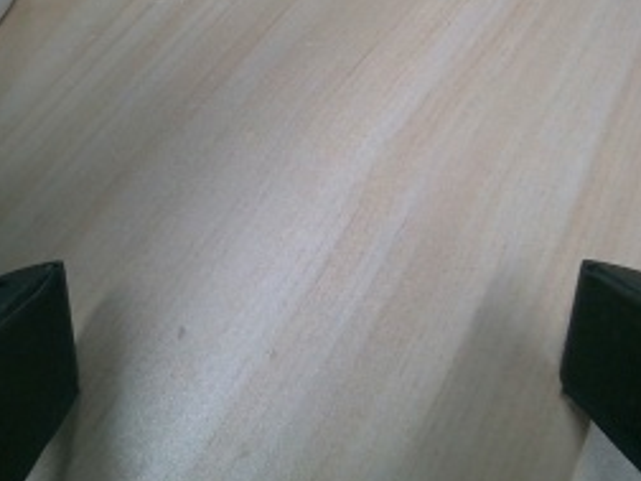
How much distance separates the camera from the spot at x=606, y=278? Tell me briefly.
Relative to the camera, the spot at x=606, y=278 sits at a depth of 8.3 cm.

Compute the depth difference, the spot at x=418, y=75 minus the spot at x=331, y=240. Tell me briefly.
Relative to the spot at x=331, y=240, the spot at x=418, y=75 is further back by 2.4 cm.

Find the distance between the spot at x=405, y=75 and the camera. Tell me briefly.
From the viewpoint of this photo, the spot at x=405, y=75 is 13.8 cm away.

